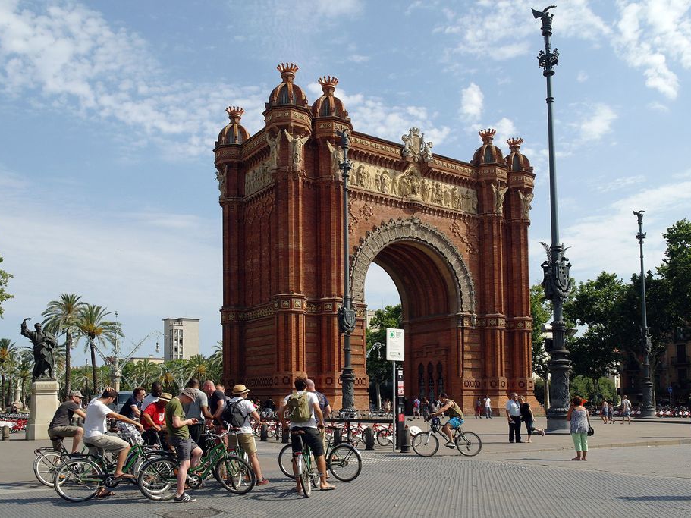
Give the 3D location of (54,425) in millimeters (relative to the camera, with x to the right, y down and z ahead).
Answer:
(-5622, 3206, 14703)

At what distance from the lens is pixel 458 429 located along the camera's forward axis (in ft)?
61.6

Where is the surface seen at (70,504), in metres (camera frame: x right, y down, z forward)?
(-4.23, 3.79, 11.74)

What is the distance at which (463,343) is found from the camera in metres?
45.7

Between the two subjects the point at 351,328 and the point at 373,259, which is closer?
the point at 351,328

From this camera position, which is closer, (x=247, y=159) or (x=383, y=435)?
(x=383, y=435)

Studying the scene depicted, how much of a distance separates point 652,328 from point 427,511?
55.6 meters

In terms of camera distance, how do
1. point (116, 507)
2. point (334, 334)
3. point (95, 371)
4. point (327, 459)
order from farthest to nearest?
point (95, 371)
point (334, 334)
point (327, 459)
point (116, 507)

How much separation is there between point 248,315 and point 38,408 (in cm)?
1618

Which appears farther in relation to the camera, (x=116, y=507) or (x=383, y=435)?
(x=383, y=435)

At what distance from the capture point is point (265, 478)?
1453cm

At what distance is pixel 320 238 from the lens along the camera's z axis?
4040 cm

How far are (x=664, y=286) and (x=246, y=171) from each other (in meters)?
34.0

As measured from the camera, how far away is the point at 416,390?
4898 cm

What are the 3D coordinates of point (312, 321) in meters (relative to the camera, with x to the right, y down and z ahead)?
(-1.71, 3.25, 39.84)

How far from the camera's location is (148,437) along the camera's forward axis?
15.4 meters

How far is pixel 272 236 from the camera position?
40.4m

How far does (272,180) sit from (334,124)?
4.48 metres

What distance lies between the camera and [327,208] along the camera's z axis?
40311mm

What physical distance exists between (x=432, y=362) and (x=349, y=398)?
20.0 metres

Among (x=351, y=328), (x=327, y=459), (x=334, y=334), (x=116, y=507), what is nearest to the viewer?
(x=116, y=507)

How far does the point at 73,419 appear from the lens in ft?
51.8

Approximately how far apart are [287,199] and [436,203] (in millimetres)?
11025
